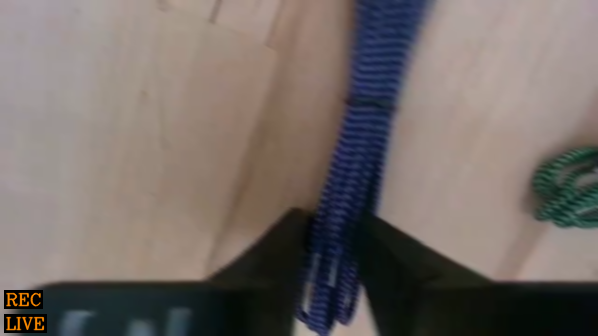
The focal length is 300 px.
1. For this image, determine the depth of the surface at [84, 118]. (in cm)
Estimated at 7.3 cm.
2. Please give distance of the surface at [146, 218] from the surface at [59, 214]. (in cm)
Around 2.1 cm, point to point.
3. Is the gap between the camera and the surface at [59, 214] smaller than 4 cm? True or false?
false
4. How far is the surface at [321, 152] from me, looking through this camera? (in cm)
That's 8.9 cm.
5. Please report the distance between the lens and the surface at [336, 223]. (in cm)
Close to 9.0 cm.
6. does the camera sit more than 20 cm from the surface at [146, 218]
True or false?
false
